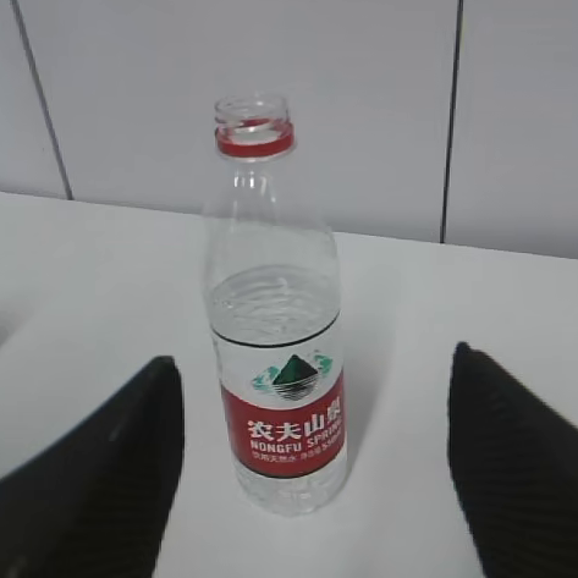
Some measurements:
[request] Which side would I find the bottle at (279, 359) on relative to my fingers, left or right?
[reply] left
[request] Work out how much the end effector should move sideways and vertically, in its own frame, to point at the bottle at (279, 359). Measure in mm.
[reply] left by 14, down by 79
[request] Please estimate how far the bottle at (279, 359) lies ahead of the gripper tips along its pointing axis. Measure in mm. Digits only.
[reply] 129
